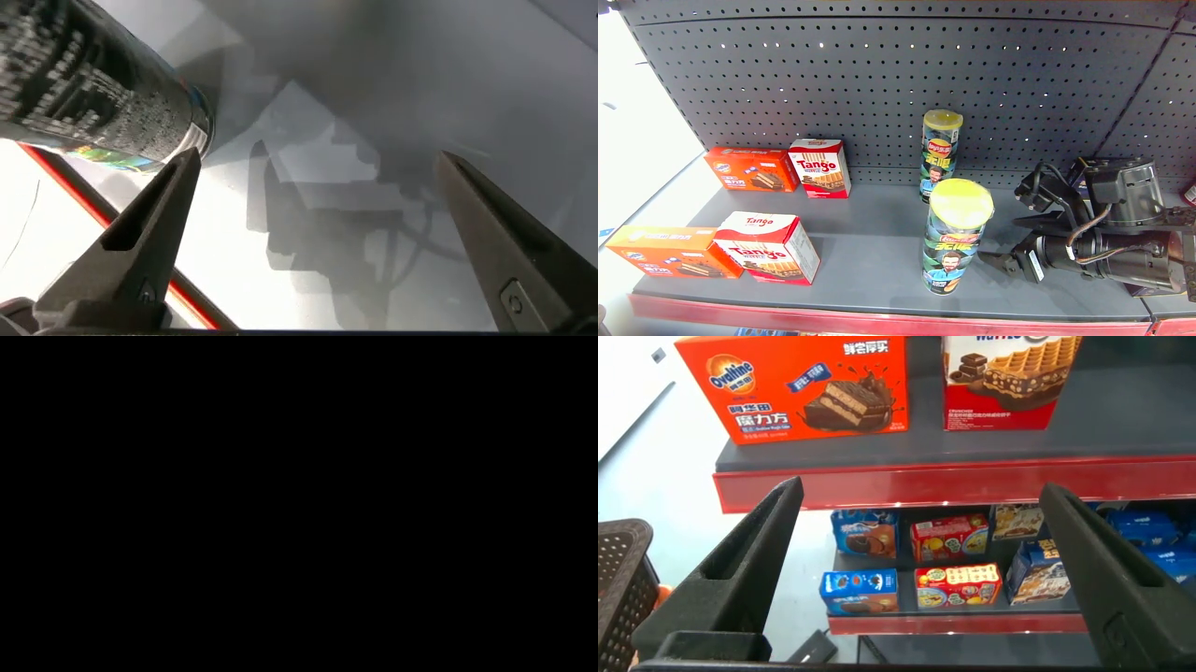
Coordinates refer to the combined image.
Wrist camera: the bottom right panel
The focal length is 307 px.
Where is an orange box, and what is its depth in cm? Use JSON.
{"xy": [793, 387], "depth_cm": 24.4}
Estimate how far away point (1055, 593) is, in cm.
52.9
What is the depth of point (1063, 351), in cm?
22.2
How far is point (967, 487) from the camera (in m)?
0.272
